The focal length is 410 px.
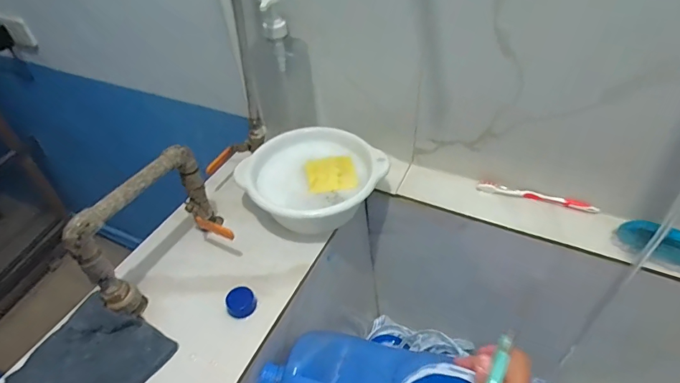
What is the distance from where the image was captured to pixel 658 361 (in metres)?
0.715

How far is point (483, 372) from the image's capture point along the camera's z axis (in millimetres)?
318

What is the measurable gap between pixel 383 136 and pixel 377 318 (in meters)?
0.434

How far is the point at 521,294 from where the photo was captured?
2.828ft

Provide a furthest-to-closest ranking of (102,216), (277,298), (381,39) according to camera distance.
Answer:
(381,39) → (277,298) → (102,216)

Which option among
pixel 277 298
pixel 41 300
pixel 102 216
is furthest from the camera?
pixel 41 300

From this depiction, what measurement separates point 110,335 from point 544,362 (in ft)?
2.582

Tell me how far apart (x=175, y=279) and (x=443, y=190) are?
455 mm

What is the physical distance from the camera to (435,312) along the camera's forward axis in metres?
0.938

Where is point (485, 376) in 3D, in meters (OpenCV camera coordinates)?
(0.111, 0.140, 0.315)

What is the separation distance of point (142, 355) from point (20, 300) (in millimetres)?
1482

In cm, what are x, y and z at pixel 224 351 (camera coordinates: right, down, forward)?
(-14.4, 20.0, 51.8)

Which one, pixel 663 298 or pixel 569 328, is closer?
pixel 663 298

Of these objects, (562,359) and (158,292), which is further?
(562,359)

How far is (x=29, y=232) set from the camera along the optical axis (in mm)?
1867

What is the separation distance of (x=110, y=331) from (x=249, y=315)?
17.6 cm

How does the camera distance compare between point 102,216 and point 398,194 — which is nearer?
point 102,216

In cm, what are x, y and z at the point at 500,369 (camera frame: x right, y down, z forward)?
(12.3, 13.6, 31.7)

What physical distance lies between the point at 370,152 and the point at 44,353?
0.518m

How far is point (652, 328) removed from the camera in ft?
2.369

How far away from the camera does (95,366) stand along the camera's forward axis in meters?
0.508

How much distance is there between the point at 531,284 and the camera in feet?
2.749

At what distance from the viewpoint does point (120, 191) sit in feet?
1.630
